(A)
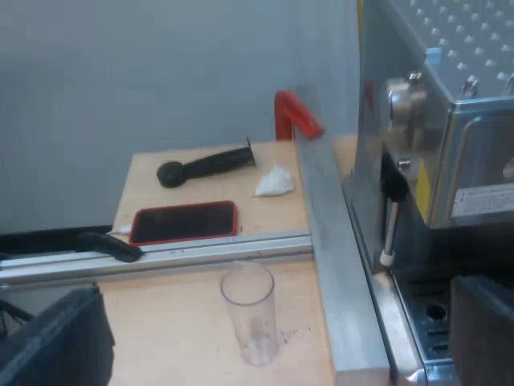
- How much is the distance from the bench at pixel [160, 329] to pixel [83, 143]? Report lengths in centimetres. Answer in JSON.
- {"value_cm": 93.8}
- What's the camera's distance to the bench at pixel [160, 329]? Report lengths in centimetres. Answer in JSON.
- {"value_cm": 56.8}
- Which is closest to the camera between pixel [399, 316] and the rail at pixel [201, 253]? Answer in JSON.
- {"value": "pixel [399, 316]"}
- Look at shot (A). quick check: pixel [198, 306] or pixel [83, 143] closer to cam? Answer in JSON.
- {"value": "pixel [198, 306]"}
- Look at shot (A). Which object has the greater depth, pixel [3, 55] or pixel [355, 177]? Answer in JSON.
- {"value": "pixel [3, 55]"}
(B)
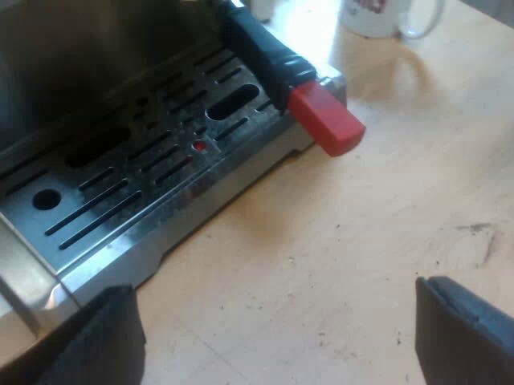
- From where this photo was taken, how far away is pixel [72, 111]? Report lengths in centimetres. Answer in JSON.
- {"value_cm": 38.6}
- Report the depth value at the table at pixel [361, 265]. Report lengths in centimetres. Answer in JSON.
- {"value_cm": 39.2}
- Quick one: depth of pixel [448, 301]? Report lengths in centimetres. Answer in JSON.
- {"value_cm": 9.9}
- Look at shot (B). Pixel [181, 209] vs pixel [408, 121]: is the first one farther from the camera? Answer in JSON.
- {"value": false}
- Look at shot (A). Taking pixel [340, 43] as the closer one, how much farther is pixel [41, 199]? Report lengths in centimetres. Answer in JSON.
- {"value_cm": 27.1}
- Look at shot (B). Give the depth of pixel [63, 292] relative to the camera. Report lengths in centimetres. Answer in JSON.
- {"value_cm": 30.4}
